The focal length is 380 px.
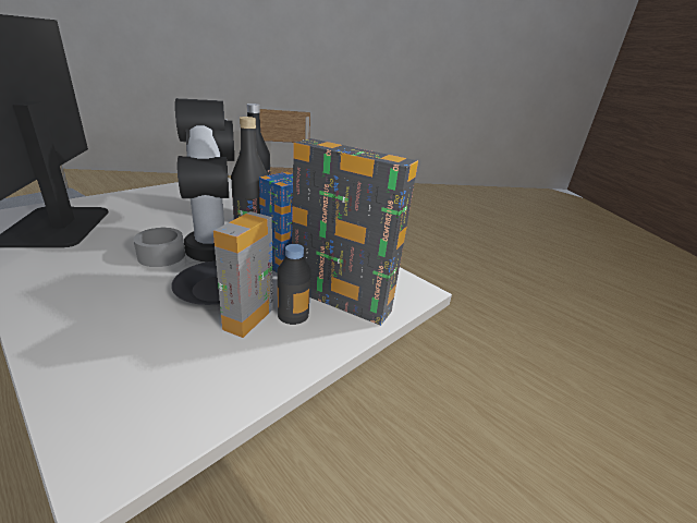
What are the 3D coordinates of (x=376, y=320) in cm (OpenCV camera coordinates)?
(5.1, 10.8, 69.4)

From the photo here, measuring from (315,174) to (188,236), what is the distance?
1.278 feet

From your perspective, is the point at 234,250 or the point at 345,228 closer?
the point at 234,250

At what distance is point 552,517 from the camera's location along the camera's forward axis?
1.216 m

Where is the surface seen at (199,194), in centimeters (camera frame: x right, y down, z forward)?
(-30.5, -13.7, 77.9)

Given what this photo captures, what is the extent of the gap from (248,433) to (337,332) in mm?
224

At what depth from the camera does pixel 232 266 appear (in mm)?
571

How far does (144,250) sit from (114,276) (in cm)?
7.4

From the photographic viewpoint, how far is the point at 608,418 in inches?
62.32

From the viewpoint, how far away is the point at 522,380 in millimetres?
1732

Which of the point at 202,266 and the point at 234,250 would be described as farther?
the point at 202,266

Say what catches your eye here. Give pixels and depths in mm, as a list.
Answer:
- box (244, 271): 584 mm
- monitor (29, 136): 792 mm
- bottle (293, 287): 637 mm

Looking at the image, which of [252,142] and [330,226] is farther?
[252,142]

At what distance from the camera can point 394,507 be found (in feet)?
3.937

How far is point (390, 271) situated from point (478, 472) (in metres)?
1.064

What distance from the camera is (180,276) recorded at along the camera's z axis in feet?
2.441

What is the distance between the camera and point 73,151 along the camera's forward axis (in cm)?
99.2

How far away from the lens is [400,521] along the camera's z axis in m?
1.165
